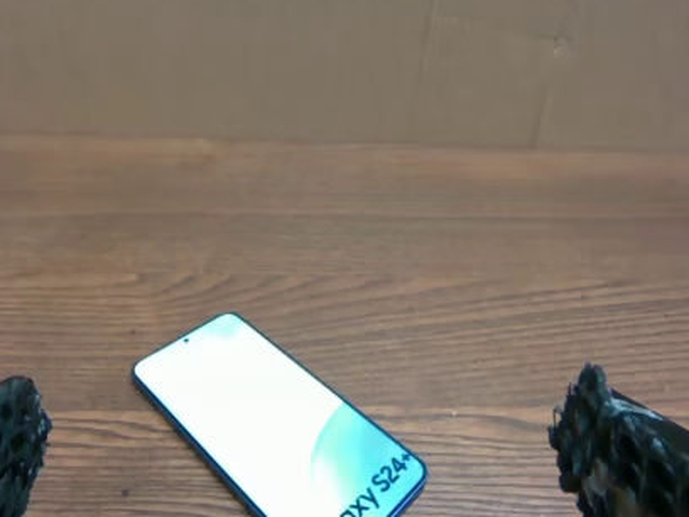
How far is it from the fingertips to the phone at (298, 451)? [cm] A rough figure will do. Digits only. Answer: 19
